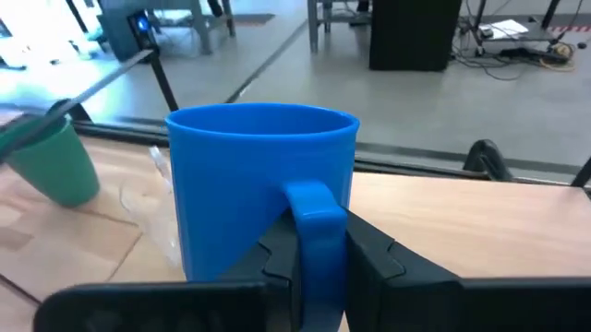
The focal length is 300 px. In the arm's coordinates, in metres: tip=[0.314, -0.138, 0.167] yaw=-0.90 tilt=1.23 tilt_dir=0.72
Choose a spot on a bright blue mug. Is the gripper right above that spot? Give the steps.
Bright blue mug: at (263, 184)
Spot straight below the gripper: (323, 216)
Gap right in the picture ≈ -0.020 m
Gap up in the picture ≈ 0.003 m
Picture right, in the arm's axes = (cos(yaw), sin(yaw)) = (cos(-0.90), sin(-0.90)) = (0.622, -0.783)
Picture up, in the arm's axes = (-sin(yaw), cos(yaw)) = (0.783, 0.622)
Move = gap right * picture right + gap up * picture up = -0.020 * (0.622, -0.783) + 0.003 * (0.783, 0.622) = (-0.010, 0.018) m
Target = tip + move = (0.314, -0.138) + (-0.010, 0.018) = (0.304, -0.120) m
Length of the move = sqrt((-0.010)^2 + 0.018^2) = 0.021 m
Lined up (within 0.02 m)? 0.021 >= 0.02, so no
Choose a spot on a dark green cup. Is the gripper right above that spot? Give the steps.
Dark green cup: at (55, 161)
Spot straight below the gripper: (323, 216)
Gap right in the picture ≈ -0.303 m
Gap up in the picture ≈ 0.192 m
Picture right, in the arm's axes = (cos(yaw), sin(yaw)) = (cos(-0.90), sin(-0.90)) = (0.622, -0.783)
Picture up, in the arm's axes = (-sin(yaw), cos(yaw)) = (0.783, 0.622)
Move = gap right * picture right + gap up * picture up = -0.303 * (0.622, -0.783) + 0.192 * (0.783, 0.622) = (-0.038, 0.357) m
Target = tip + move = (0.314, -0.138) + (-0.038, 0.357) = (0.276, 0.219) m
Length of the move = sqrt((-0.038)^2 + 0.357^2) = 0.359 m
Lined up (within 0.02 m)? 0.359 >= 0.02, so no
